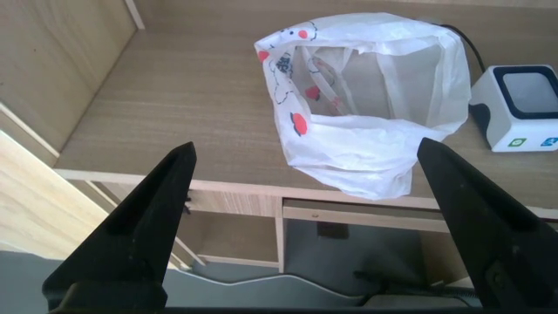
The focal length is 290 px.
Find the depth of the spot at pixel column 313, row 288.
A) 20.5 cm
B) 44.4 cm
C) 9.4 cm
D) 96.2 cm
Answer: D
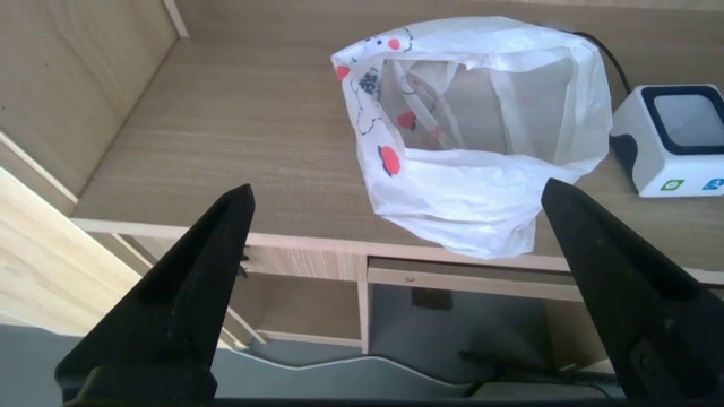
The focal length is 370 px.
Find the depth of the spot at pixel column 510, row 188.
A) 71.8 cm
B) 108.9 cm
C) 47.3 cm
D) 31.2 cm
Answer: D
